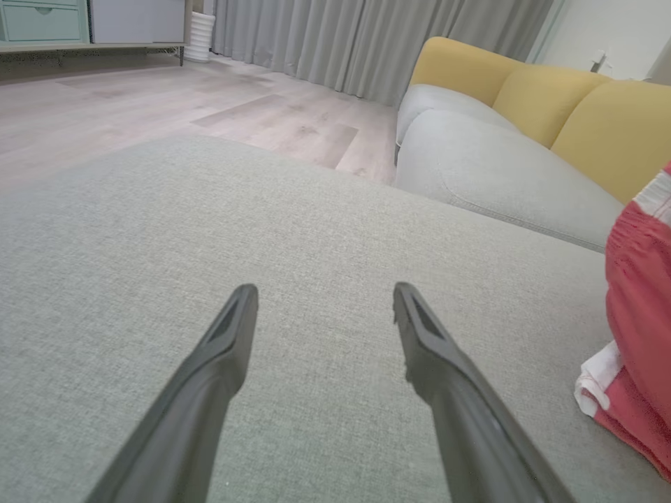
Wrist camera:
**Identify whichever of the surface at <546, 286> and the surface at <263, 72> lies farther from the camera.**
That would be the surface at <263, 72>.

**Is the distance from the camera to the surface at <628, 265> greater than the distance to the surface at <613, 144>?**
No

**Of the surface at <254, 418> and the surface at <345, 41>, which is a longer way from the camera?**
The surface at <345, 41> is the more distant one.

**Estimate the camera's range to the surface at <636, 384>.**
192 millimeters.

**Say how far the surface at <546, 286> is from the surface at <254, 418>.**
It's about 287 millimeters.

